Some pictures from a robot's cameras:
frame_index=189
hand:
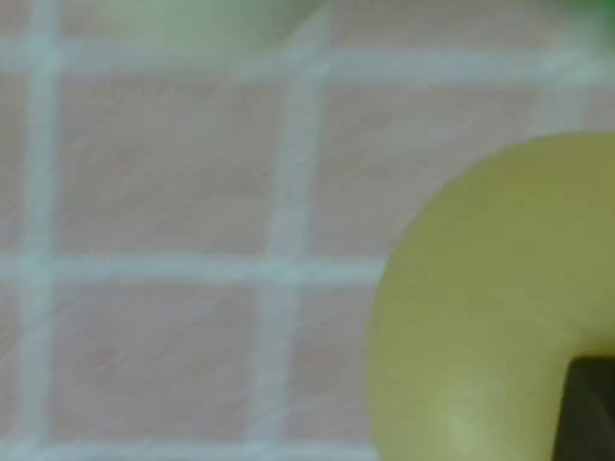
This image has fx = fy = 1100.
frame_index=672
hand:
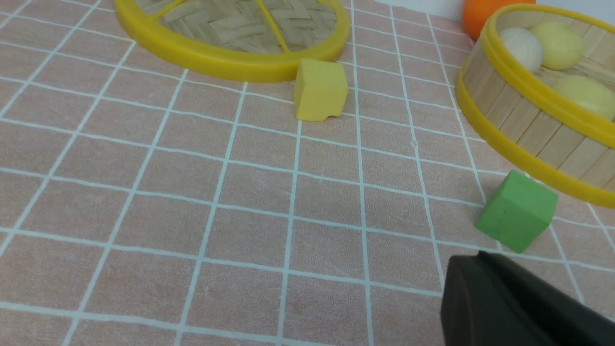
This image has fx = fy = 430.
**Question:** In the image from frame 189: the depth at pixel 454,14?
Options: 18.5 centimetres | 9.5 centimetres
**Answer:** 18.5 centimetres

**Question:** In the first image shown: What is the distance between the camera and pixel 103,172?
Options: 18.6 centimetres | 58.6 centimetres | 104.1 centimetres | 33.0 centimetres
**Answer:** 18.6 centimetres

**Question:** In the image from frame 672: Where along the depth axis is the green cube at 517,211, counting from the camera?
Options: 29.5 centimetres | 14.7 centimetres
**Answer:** 29.5 centimetres

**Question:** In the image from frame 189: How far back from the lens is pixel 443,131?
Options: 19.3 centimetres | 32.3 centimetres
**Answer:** 19.3 centimetres

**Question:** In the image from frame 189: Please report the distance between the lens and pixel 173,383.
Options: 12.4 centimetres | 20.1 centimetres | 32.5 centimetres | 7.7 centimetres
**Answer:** 20.1 centimetres

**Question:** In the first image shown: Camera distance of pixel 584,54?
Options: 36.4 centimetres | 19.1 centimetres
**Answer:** 19.1 centimetres

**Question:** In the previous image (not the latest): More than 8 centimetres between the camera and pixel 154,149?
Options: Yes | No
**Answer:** Yes

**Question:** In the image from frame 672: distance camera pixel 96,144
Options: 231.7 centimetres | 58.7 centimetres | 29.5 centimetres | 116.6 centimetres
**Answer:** 29.5 centimetres

